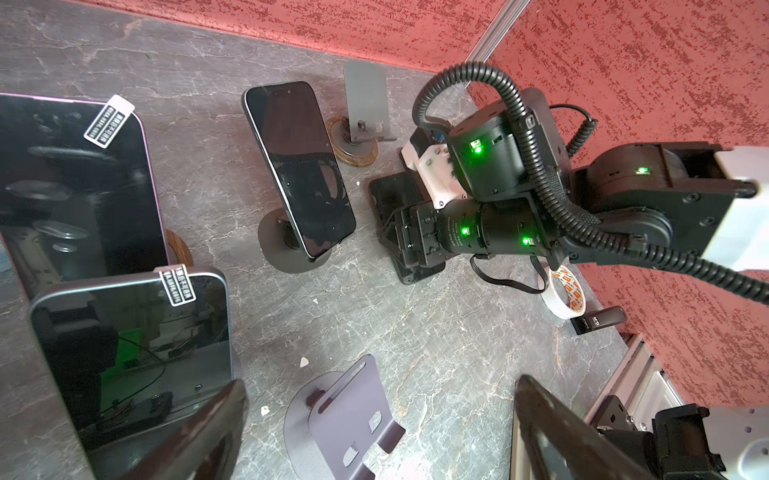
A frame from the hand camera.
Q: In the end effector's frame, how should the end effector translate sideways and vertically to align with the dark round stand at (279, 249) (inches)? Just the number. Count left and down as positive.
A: [+4.5, +2.4]
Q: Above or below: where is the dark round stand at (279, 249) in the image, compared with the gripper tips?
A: above
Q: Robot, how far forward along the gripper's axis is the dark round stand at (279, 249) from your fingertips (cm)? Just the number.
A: 21.1
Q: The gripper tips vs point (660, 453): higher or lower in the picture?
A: higher
